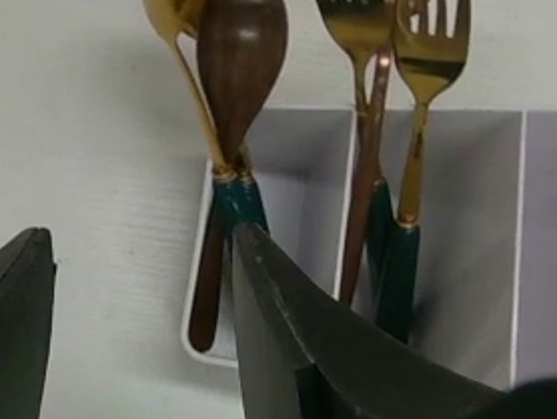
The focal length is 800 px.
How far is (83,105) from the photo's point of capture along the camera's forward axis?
36.1 centimetres

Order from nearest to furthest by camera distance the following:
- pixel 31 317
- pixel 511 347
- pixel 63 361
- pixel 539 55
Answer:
1. pixel 31 317
2. pixel 511 347
3. pixel 63 361
4. pixel 539 55

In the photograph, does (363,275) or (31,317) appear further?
(363,275)

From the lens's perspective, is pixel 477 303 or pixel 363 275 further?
pixel 363 275

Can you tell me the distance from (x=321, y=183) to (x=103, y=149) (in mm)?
100

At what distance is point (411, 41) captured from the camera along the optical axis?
25.9 centimetres

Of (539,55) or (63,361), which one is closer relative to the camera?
(63,361)

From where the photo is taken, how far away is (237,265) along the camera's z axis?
130 millimetres

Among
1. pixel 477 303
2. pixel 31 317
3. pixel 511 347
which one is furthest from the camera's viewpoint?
pixel 477 303

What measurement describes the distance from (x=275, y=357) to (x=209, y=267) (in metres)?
0.202

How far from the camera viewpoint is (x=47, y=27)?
36.5 cm

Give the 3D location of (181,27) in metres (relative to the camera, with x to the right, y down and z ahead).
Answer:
(-0.034, -0.063, 0.267)

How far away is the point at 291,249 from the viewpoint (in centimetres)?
36.2

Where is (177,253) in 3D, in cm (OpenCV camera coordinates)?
(-4.6, 1.9, 35.5)

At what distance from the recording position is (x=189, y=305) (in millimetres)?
281

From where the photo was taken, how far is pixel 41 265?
0.127 m

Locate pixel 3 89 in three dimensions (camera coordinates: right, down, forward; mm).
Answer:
(-130, -56, 357)

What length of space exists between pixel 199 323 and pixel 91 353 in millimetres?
81

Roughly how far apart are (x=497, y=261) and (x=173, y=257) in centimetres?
14.4

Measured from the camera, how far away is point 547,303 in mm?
366

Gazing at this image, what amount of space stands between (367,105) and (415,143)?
2.2 centimetres

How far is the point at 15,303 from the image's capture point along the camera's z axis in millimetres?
107

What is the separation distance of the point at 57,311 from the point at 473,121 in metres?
0.191
